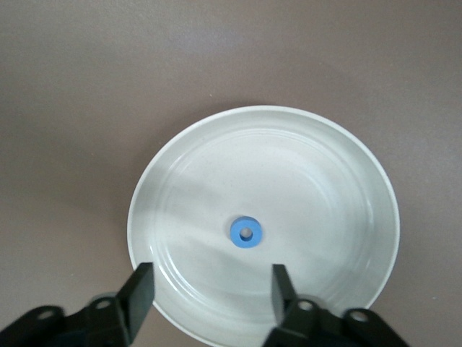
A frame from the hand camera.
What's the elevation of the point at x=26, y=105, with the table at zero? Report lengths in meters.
0.000m.
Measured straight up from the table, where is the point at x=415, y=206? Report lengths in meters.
0.000m.
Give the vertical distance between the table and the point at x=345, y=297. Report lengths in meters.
0.016m.
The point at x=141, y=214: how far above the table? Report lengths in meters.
0.019m.
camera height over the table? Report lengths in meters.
0.213m.
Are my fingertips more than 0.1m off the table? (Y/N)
N.
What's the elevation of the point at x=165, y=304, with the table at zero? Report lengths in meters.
0.020m.
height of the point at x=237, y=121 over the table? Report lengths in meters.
0.017m.
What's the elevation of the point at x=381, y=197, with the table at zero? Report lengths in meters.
0.020m.
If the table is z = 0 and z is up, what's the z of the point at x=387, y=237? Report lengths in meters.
0.021m.
